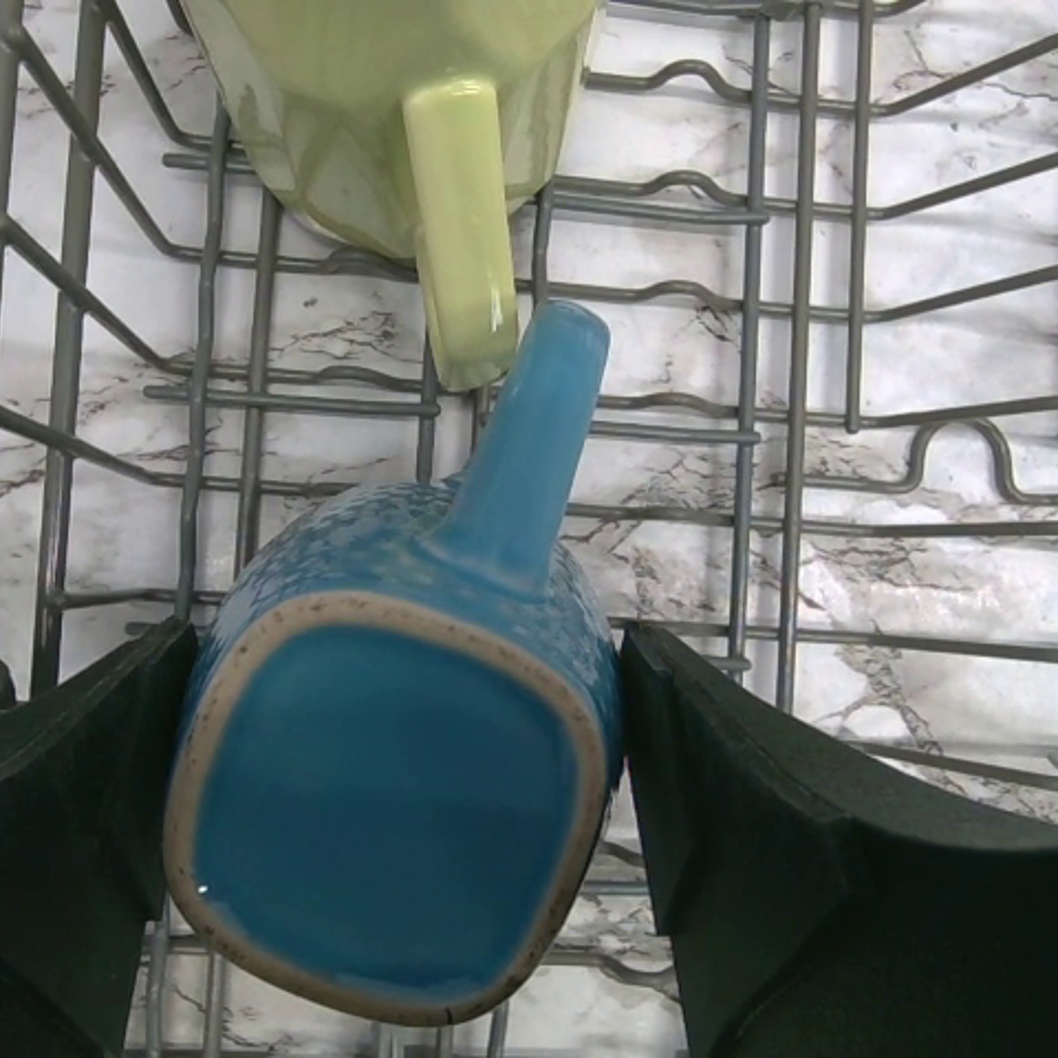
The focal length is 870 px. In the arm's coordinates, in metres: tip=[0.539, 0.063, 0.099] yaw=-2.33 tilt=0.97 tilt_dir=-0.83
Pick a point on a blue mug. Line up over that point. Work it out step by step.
Blue mug: pixel (389, 816)
Where the gripper would land: (411, 649)
Error right in the picture ≈ -0.004 m
Error up in the picture ≈ -0.019 m
Picture right, in the arm's axes = (cos(yaw), sin(yaw)) = (cos(-2.33), sin(-2.33)) = (-0.688, -0.725)
Picture up, in the arm's axes = (-sin(yaw), cos(yaw)) = (0.725, -0.688)
Move = error right * picture right + error up * picture up = -0.004 * (-0.688, -0.725) + (-0.019) * (0.725, -0.688) = (-0.011, 0.016) m
New position = tip + move = (0.539, 0.063) + (-0.011, 0.016) = (0.528, 0.079) m
Length of the move = sqrt((-0.011)^2 + 0.016^2) = 0.019 m
Lined up before the move (within 0.02 m)? 0.019 < 0.02, so yes
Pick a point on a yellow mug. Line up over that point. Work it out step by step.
Yellow mug: pixel (400, 111)
Where the gripper would land: (411, 649)
Error right in the picture ≈ -0.003 m
Error up in the picture ≈ 0.086 m
Picture right, in the arm's axes = (cos(yaw), sin(yaw)) = (cos(-2.33), sin(-2.33)) = (-0.688, -0.725)
Picture up, in the arm's axes = (-sin(yaw), cos(yaw)) = (0.725, -0.688)
Move = error right * picture right + error up * picture up = -0.003 * (-0.688, -0.725) + 0.086 * (0.725, -0.688) = (0.064, -0.057) m
New position = tip + move = (0.539, 0.063) + (0.064, -0.057) = (0.603, 0.006) m
Length of the move = sqrt(0.064^2 + (-0.057)^2) = 0.086 m
Lined up before the move (within 0.02 m)? 0.086 >= 0.02, so no
